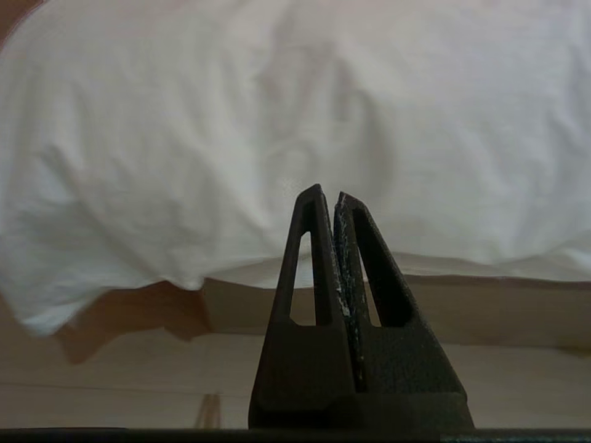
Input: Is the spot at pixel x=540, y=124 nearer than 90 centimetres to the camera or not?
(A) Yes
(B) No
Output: (A)
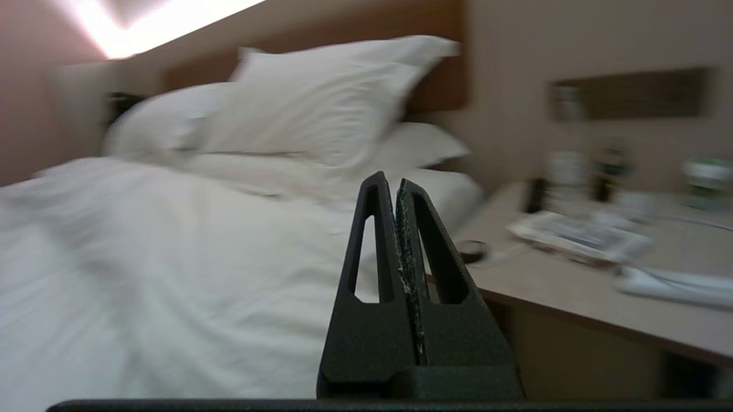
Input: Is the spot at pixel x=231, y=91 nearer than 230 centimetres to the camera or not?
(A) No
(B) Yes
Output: (B)
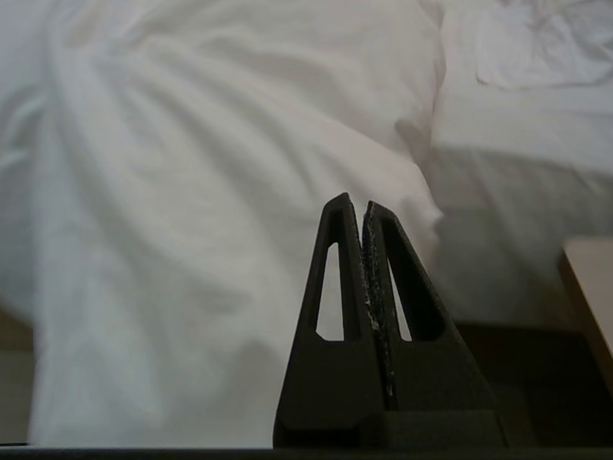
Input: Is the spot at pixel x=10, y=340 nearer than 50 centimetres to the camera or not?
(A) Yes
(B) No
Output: (B)
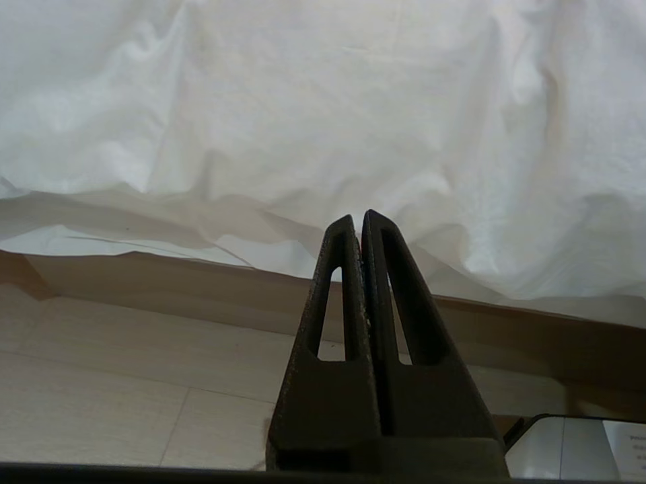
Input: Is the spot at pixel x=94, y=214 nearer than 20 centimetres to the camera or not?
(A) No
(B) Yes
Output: (A)
